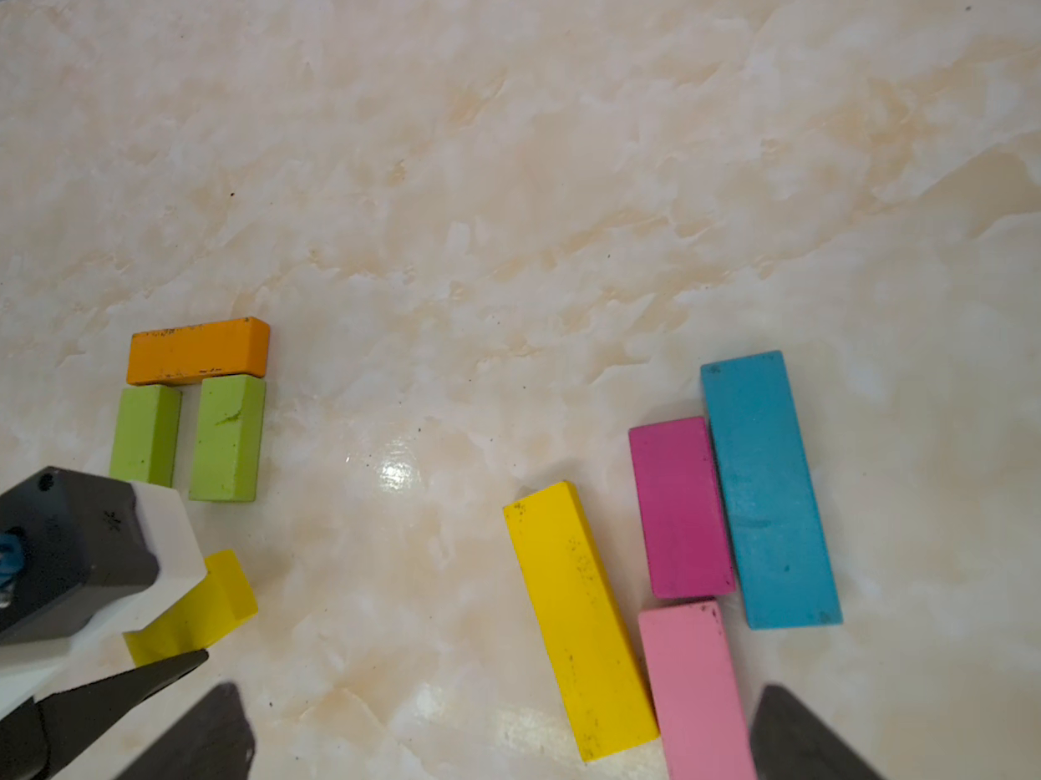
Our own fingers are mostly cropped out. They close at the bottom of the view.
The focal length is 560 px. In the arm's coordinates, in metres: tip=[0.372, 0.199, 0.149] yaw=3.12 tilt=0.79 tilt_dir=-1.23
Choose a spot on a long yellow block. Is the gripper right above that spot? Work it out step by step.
Long yellow block: at (577, 621)
Spot straight below the gripper: (621, 646)
Error right in the image: about -0.016 m
Error up in the image: about 0.008 m
Image right, in the arm's axes = (cos(yaw), sin(yaw)) = (cos(3.12), sin(3.12)) = (-1.000, 0.022)
Image up, in the arm's axes = (-sin(yaw), cos(yaw)) = (-0.022, -1.000)
Move = error right * image right + error up * image up = -0.016 * (-1.000, 0.022) + 0.008 * (-0.022, -1.000) = (0.016, -0.008) m
New position = tip + move = (0.372, 0.199) + (0.016, -0.008) = (0.388, 0.191) m
Length of the move = sqrt(0.016^2 + (-0.008)^2) = 0.018 m
Lined up (within 0.02 m)? 0.018 < 0.02, so yes
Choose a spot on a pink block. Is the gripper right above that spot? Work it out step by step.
Pink block: at (700, 702)
Spot straight below the gripper: (621, 646)
Error right in the image: about 0.026 m
Error up in the image: about -0.015 m
Image right, in the arm's axes = (cos(yaw), sin(yaw)) = (cos(3.12), sin(3.12)) = (-1.000, 0.022)
Image up, in the arm's axes = (-sin(yaw), cos(yaw)) = (-0.022, -1.000)
Move = error right * image right + error up * image up = 0.026 * (-1.000, 0.022) + (-0.015) * (-0.022, -1.000) = (-0.026, 0.016) m
New position = tip + move = (0.372, 0.199) + (-0.026, 0.016) = (0.346, 0.215) m
Length of the move = sqrt((-0.026)^2 + 0.016^2) = 0.031 m
Lined up (within 0.02 m)? 0.031 >= 0.02, so no
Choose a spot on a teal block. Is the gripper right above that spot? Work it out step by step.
Teal block: at (769, 489)
Spot straight below the gripper: (621, 646)
Error right in the image: about 0.055 m
Error up in the image: about 0.052 m
Image right, in the arm's axes = (cos(yaw), sin(yaw)) = (cos(3.12), sin(3.12)) = (-1.000, 0.022)
Image up, in the arm's axes = (-sin(yaw), cos(yaw)) = (-0.022, -1.000)
Move = error right * image right + error up * image up = 0.055 * (-1.000, 0.022) + 0.052 * (-0.022, -1.000) = (-0.056, -0.051) m
New position = tip + move = (0.372, 0.199) + (-0.056, -0.051) = (0.316, 0.148) m
Length of the move = sqrt((-0.056)^2 + (-0.051)^2) = 0.076 m
Lined up (within 0.02 m)? 0.076 >= 0.02, so no
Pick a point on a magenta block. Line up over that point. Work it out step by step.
Magenta block: at (677, 509)
Spot straight below the gripper: (621, 646)
Error right in the image: about 0.023 m
Error up in the image: about 0.047 m
Image right, in the arm's axes = (cos(yaw), sin(yaw)) = (cos(3.12), sin(3.12)) = (-1.000, 0.022)
Image up, in the arm's axes = (-sin(yaw), cos(yaw)) = (-0.022, -1.000)
Move = error right * image right + error up * image up = 0.023 * (-1.000, 0.022) + 0.047 * (-0.022, -1.000) = (-0.024, -0.046) m
New position = tip + move = (0.372, 0.199) + (-0.024, -0.046) = (0.348, 0.153) m
Length of the move = sqrt((-0.024)^2 + (-0.046)^2) = 0.052 m
Lined up before the move (within 0.02 m)? 0.052 >= 0.02, so no
